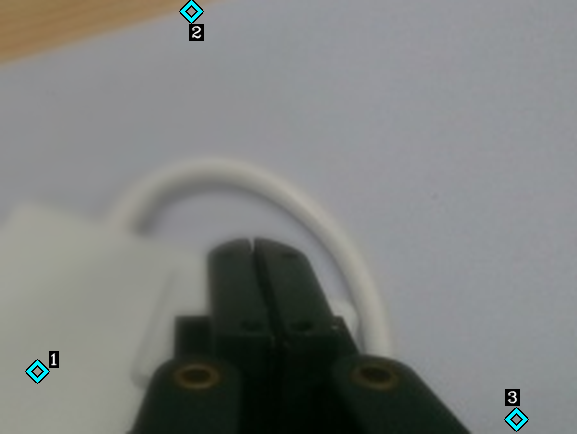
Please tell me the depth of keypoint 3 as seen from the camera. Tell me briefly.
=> About 15 cm.
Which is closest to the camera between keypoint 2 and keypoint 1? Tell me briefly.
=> The closer one is keypoint 1.
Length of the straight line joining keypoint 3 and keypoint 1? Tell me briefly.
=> About 12 cm, straight-line.
